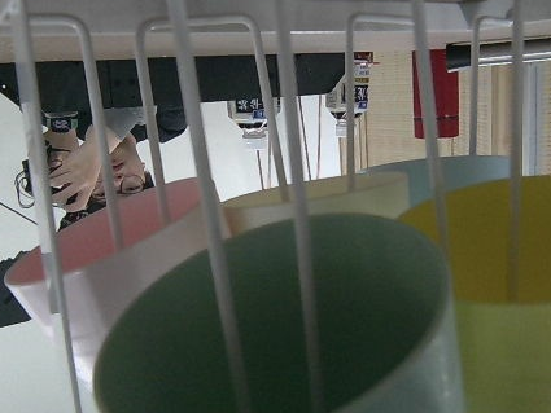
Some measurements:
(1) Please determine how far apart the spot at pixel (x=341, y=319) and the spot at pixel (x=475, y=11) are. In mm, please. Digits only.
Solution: 197
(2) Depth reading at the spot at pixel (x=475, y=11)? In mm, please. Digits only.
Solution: 292
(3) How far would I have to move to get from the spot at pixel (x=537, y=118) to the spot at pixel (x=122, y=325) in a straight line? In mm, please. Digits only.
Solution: 842
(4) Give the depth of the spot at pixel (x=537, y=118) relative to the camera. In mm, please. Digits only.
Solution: 860
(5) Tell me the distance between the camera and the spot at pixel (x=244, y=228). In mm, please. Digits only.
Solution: 212
